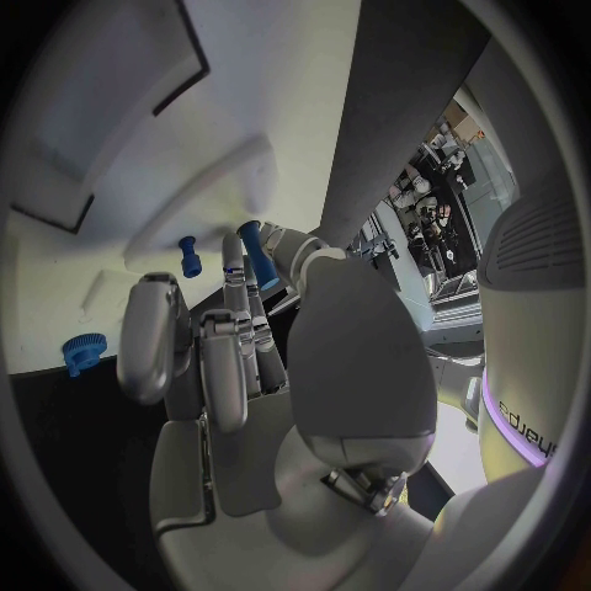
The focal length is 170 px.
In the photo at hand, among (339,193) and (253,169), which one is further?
(339,193)

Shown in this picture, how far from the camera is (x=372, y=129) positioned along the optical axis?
3.99 inches

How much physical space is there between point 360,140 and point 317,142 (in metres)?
0.052

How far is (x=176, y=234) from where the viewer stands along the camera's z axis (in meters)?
0.086

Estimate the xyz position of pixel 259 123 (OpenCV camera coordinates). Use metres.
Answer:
(-0.015, -0.066, 0.063)

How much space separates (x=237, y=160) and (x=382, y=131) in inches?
5.07

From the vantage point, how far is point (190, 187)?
0.230 ft

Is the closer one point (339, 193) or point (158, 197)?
point (158, 197)

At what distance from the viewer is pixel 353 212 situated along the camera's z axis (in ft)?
0.869

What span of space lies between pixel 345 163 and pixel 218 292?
0.741ft

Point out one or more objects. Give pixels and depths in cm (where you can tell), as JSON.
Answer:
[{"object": "board", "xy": [99, 148]}, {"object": "short blue peg", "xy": [256, 256], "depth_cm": 11.0}, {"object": "gear", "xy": [83, 355]}]

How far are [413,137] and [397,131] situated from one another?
1.64 inches

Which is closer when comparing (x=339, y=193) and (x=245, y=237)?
(x=245, y=237)

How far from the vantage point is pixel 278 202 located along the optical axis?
0.415 feet

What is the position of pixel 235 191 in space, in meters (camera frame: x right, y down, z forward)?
(-0.032, -0.048, 0.087)

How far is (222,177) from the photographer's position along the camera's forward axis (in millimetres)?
73

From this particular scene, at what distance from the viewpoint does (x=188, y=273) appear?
0.095m

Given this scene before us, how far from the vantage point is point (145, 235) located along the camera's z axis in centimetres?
7.4
